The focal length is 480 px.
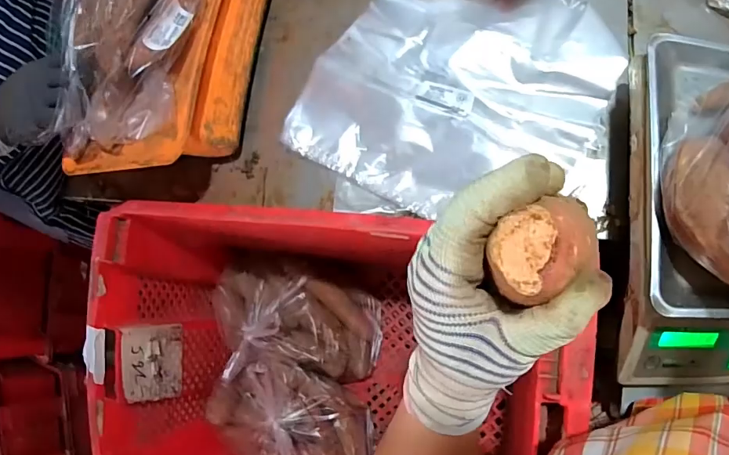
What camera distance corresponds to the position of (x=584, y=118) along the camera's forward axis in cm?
45.0

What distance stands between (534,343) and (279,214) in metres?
0.341

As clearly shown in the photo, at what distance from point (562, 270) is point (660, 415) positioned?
0.223 metres

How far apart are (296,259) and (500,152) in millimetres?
385

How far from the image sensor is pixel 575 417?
0.385 m

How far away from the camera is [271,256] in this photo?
741mm

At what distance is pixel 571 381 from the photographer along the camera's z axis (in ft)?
1.290

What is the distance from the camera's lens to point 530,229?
0.604 feet

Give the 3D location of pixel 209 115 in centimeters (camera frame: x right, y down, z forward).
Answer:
(-17.8, -11.9, 50.6)

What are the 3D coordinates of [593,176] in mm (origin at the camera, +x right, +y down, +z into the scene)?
(232, -54, 450)

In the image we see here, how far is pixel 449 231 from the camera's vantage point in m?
0.199

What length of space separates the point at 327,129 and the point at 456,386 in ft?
1.136

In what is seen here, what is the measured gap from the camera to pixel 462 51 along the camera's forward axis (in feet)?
1.609

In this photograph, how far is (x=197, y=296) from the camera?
78.9 cm

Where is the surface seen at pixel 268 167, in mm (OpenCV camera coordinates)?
(-113, -68, 547)

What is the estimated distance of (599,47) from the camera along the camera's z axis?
1.490ft

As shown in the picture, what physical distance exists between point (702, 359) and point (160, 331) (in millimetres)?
683
